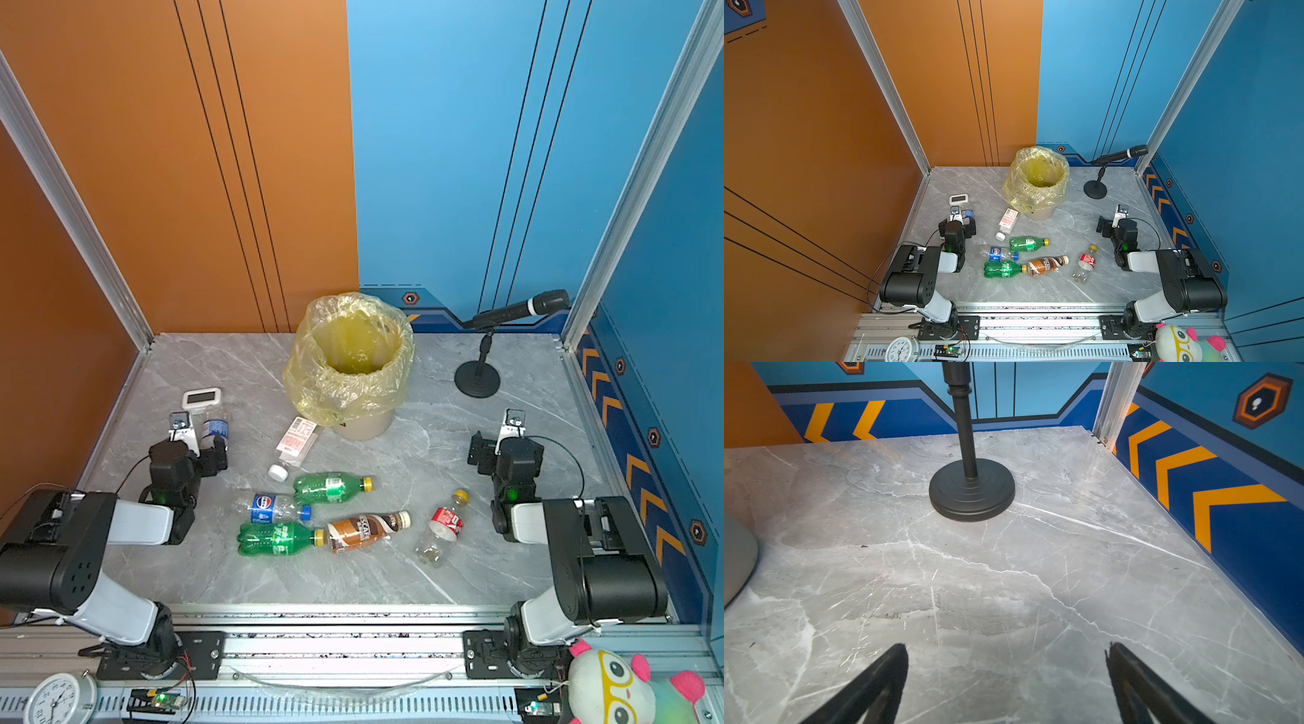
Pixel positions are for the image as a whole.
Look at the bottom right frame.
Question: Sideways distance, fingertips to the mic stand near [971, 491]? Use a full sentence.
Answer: Measured sideways from the fingers, the position of the mic stand near [971, 491] is 40 mm to the left.

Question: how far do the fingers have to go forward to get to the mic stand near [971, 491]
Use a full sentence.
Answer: The remaining forward travel before the fingers are even with the mic stand near [971, 491] is 189 mm.

